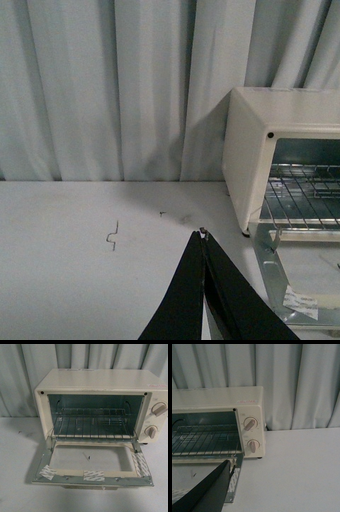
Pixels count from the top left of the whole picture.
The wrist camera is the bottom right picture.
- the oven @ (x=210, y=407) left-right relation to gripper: left
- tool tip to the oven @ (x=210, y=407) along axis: 10.5 in
